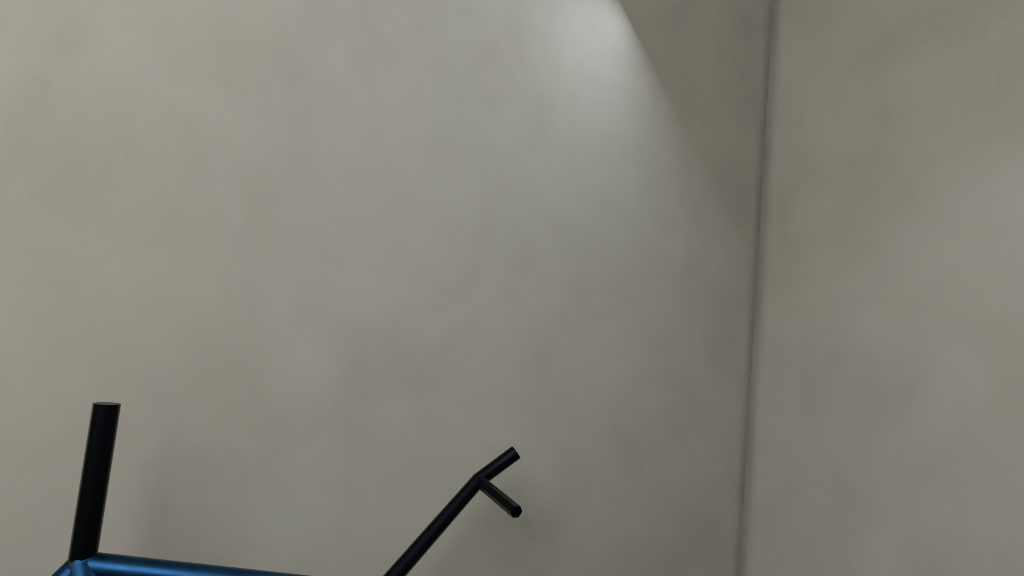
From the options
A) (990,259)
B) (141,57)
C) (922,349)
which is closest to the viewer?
(141,57)

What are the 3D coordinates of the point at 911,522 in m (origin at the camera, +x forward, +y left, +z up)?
(1.446, -0.910, -0.534)

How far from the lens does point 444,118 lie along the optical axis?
143.4 centimetres

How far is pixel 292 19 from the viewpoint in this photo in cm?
128.0

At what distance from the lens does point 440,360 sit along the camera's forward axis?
1407 mm

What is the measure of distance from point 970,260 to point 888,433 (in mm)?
439

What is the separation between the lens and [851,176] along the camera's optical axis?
1.688 meters

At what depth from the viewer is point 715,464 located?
1.800 metres

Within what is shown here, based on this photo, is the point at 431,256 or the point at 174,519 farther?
the point at 431,256

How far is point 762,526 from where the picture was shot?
70.23 inches

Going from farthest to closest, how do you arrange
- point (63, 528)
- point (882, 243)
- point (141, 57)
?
point (882, 243), point (141, 57), point (63, 528)

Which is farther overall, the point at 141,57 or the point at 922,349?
the point at 922,349

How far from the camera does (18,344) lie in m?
1.046

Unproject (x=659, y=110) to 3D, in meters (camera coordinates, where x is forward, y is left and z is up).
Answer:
(1.750, -0.406, 0.489)

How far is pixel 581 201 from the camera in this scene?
1.610m

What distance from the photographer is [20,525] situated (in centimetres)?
103.8

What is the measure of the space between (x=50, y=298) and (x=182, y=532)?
469 millimetres

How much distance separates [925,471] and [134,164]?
1756 millimetres

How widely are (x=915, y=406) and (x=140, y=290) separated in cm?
165.5

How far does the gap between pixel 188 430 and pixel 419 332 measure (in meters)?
0.478

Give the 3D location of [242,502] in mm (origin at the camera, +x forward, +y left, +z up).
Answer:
(1201, 509, -405)

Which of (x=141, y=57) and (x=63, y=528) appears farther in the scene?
(x=141, y=57)

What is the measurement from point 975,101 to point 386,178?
1.340m
